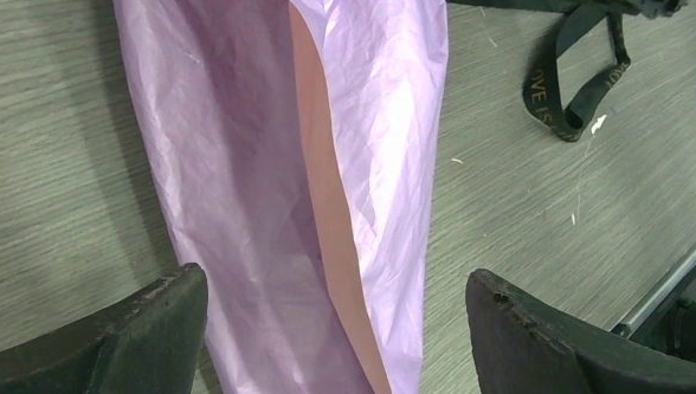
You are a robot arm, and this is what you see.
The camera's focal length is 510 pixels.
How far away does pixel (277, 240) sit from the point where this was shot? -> The depth is 21.2 centimetres.
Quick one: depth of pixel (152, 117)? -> 19.1 centimetres from the camera.
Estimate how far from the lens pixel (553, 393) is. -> Depth: 8.6 centimetres.
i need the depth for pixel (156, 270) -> It's 21.4 centimetres away.
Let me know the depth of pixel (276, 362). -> Somewhere near 21.2 centimetres.
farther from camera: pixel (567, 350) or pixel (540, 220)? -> Pixel (540, 220) is farther.
